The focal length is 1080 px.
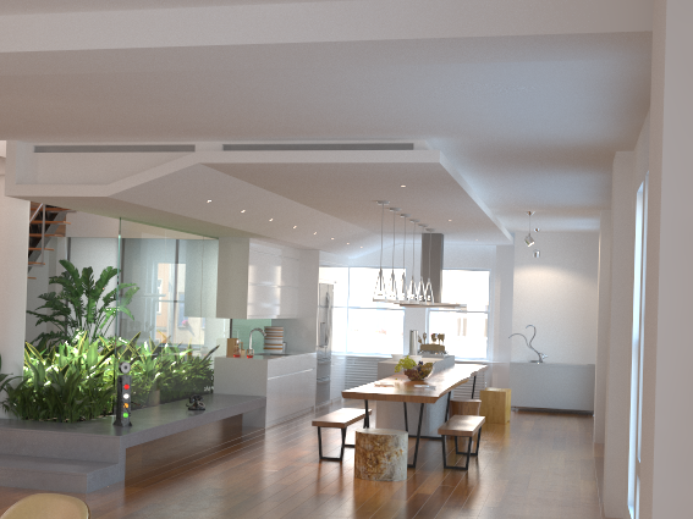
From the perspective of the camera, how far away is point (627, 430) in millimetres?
7817

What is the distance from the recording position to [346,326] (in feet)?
57.0

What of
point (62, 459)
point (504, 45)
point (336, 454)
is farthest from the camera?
point (336, 454)

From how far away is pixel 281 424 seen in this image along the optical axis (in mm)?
13275

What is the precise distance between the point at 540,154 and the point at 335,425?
3.36 m

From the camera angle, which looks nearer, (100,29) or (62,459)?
(100,29)

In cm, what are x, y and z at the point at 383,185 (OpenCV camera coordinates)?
(31, -63, 924)

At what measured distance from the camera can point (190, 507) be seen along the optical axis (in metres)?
7.71

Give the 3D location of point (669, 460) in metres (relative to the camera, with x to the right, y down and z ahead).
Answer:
(1.02, 0.64, 3.52)

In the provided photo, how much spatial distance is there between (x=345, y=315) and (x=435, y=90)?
1132 centimetres

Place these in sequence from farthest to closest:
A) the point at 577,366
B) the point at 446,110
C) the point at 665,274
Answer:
the point at 577,366
the point at 446,110
the point at 665,274

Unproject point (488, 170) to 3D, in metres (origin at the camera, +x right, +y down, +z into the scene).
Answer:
(1.22, -0.77, 9.51)

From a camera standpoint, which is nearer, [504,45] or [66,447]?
[504,45]

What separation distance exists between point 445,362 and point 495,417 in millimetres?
973

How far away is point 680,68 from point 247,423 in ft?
32.7

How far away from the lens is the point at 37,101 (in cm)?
671

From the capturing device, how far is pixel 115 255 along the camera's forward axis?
1407 cm

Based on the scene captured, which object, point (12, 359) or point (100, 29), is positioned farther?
point (12, 359)

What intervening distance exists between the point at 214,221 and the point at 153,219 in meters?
0.61

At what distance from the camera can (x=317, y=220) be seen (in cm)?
1260

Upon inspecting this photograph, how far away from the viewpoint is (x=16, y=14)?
16.3ft

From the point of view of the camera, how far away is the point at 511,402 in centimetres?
1638

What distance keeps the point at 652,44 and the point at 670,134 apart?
3.92ft
